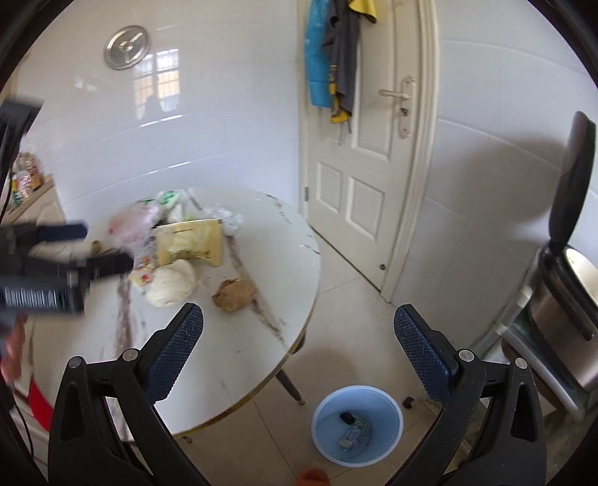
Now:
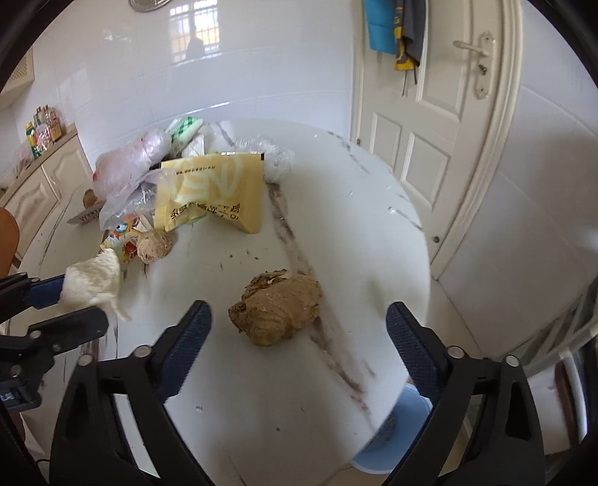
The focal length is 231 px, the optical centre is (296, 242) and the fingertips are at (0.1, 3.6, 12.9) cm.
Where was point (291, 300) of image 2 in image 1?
[241, 290]
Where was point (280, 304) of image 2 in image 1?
[235, 292]
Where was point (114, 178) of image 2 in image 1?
[127, 233]
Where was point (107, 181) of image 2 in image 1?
[122, 235]
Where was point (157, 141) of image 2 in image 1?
[155, 210]
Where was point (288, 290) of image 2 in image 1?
[240, 285]
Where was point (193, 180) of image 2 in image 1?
[180, 237]
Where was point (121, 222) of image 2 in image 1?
[140, 261]
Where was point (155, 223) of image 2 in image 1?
[160, 262]
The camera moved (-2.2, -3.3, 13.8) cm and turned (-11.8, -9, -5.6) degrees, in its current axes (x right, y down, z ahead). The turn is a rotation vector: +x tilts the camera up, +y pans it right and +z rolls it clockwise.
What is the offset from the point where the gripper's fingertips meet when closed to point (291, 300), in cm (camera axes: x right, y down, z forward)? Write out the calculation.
Same point in image 1: (241, 290)
Lens distortion: small
Corrected for the turn = (241, 290) rotated by (11.8, 9, 5.6) degrees = (277, 238)
Parallax in y = 238 - 300 = -62 px
Pixels from centre = 238 - 242 = -4 px
Depth = (focal length * move down - pixels from centre * move ahead) / parallax = (231 * (-3.3) - (-4) * 13.8) / (-62) = (-762.3 - (-55.2)) / (-62) = -707.1 / (-62) = 11.4 cm
Right of the camera = (x - centre x) * depth / focal length = (291 - 296) * 11.4 / 231 = -0.2 cm
Down from the camera = (y - centre y) * depth / focal length = (300 - 242) * 11.4 / 231 = 2.9 cm
From the fingertips = (right, down, depth) - fingertips = (-0.2, 2.9, 11.4) - (0.1, 3.6, 12.9) = (-0.3, -0.7, -1.5) cm
Between the fingers? maybe
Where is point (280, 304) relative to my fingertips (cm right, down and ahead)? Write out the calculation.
Same point in image 1: (235, 292)
Lens distortion: small
Corrected for the turn = (235, 292) rotated by (11.8, 9, 5.6) degrees = (271, 239)
Parallax in y = 239 - 304 = -65 px
Pixels from centre = 239 - 242 = -3 px
Depth = (focal length * move down - pixels from centre * move ahead) / parallax = (231 * (-3.3) - (-3) * 13.8) / (-65) = (-762.3 - (-41.4)) / (-65) = -720.9 / (-65) = 11.1 cm
Right of the camera = (x - centre x) * depth / focal length = (280 - 296) * 11.1 / 231 = -0.8 cm
Down from the camera = (y - centre y) * depth / focal length = (304 - 242) * 11.1 / 231 = 3.0 cm
From the fingertips = (right, down, depth) - fingertips = (-0.8, 3.0, 11.1) - (0.1, 3.6, 12.9) = (-0.9, -0.6, -1.8) cm
Between the fingers? maybe
